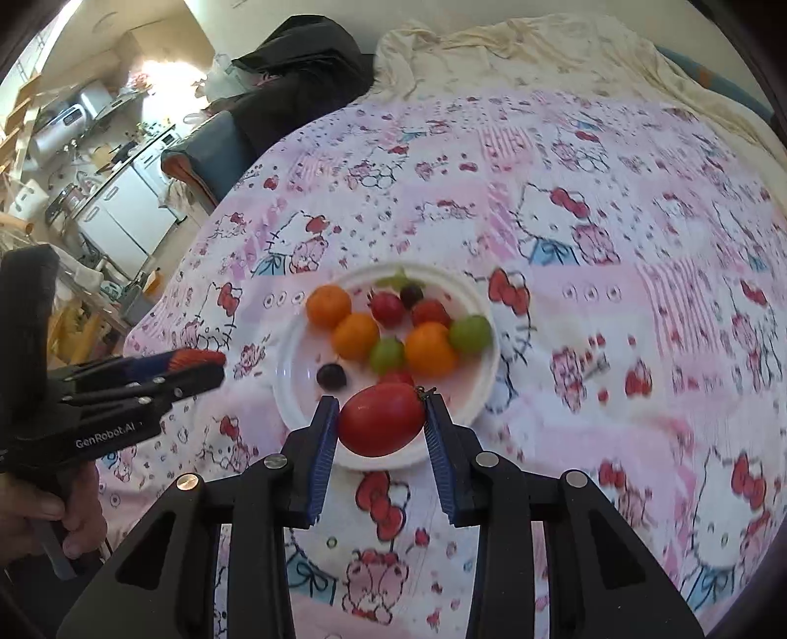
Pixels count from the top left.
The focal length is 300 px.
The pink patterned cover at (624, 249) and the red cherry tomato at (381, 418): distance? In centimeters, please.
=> 29.2 cm
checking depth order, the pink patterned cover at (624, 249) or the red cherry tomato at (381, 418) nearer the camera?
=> The red cherry tomato
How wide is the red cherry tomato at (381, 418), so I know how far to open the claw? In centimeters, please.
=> 3.4 cm
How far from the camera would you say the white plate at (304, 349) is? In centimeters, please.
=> 29.2 cm
